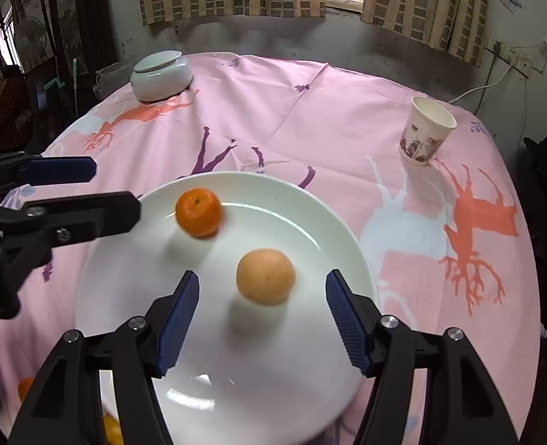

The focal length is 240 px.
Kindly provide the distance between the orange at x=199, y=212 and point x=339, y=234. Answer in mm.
about 123 mm

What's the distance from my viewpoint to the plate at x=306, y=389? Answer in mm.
about 150 mm

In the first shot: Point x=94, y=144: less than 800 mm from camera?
yep

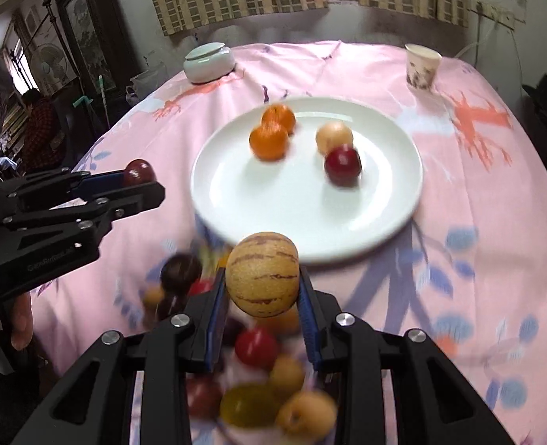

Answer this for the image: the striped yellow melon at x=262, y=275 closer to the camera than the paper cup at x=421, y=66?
yep

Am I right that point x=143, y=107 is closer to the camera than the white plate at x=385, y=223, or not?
nope

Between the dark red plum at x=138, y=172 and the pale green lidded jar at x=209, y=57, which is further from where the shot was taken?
the pale green lidded jar

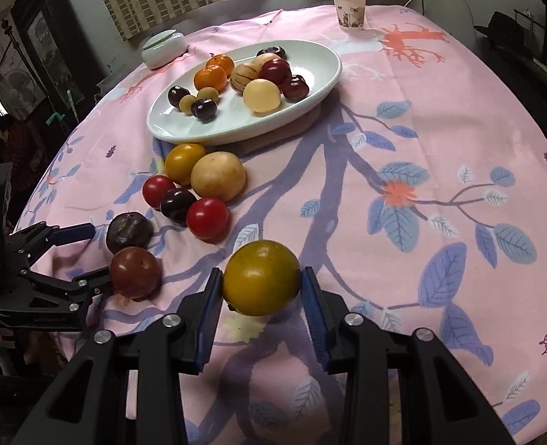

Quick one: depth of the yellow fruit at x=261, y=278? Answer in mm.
about 106 mm

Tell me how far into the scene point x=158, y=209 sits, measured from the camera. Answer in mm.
about 198 mm

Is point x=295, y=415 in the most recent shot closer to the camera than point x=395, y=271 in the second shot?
yep

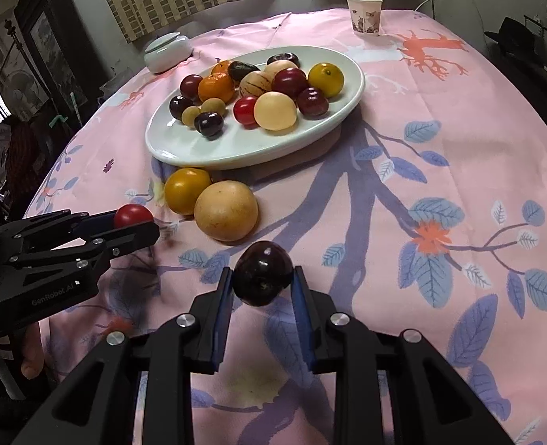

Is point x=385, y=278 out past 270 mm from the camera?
nope

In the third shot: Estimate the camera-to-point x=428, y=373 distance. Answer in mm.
about 49 mm

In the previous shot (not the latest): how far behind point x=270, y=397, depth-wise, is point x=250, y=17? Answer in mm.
about 807 mm

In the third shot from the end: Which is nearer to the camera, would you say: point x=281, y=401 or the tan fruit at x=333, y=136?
point x=281, y=401

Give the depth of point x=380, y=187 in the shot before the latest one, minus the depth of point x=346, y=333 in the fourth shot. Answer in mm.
99 mm

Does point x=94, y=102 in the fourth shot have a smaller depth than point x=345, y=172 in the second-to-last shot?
nope

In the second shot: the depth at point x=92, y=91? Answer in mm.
about 1278 mm

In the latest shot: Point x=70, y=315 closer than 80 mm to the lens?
nope

